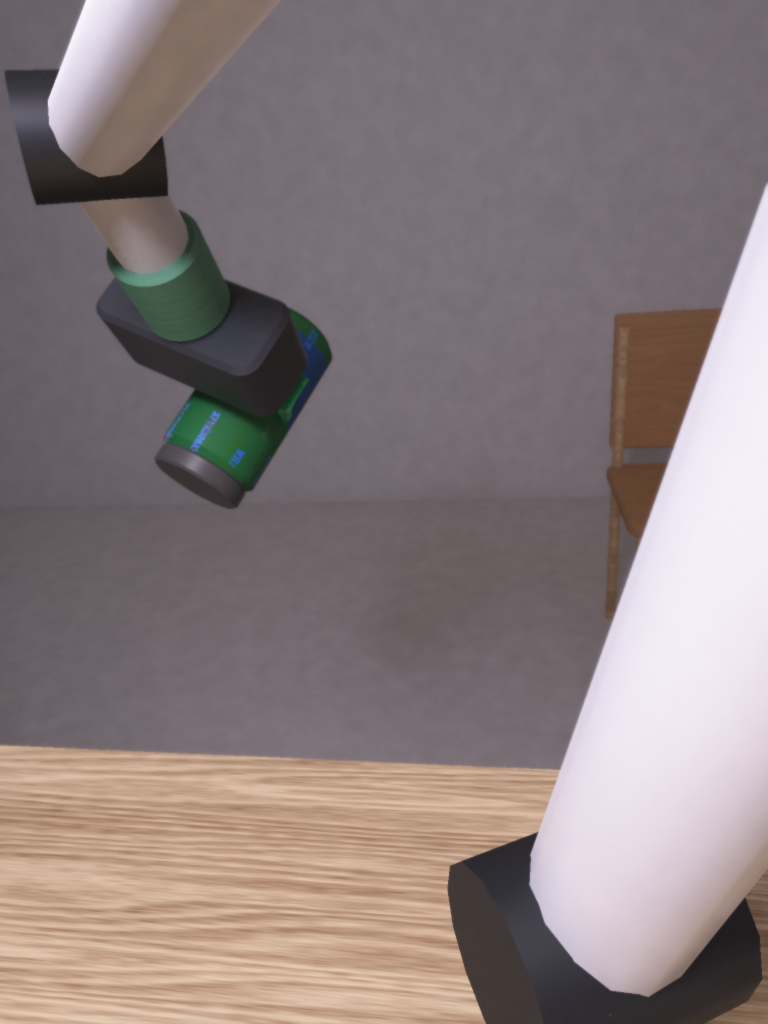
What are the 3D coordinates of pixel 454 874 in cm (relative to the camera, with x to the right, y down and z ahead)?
(1.9, 9.9, 20.3)

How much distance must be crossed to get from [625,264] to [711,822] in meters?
2.785

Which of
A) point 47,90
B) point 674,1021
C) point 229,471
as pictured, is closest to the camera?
point 674,1021

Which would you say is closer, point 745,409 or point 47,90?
point 745,409

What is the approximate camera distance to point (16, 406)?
3.170 metres

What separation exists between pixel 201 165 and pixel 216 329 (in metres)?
2.572

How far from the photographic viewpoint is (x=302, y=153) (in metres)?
2.628

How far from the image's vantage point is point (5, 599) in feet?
8.276

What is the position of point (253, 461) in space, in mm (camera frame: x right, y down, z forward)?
(-96, -37, 548)

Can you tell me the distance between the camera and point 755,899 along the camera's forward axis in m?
0.330

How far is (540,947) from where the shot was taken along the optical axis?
6.67 inches

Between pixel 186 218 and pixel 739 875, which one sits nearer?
pixel 739 875

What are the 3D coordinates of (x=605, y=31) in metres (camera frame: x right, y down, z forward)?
(0.706, -1.531, 2.366)

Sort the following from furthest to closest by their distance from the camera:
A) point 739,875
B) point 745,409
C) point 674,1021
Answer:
point 674,1021
point 739,875
point 745,409

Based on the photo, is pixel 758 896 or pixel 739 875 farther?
pixel 758 896

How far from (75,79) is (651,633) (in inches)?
10.79

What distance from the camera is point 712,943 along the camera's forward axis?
17.7 centimetres

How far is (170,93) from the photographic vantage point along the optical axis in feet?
0.794

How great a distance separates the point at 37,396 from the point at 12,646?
51.93 inches

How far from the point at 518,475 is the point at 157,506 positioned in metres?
1.554

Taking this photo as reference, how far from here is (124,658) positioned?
2.123 metres

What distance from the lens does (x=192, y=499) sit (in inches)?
127.08

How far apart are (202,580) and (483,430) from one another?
1.219m
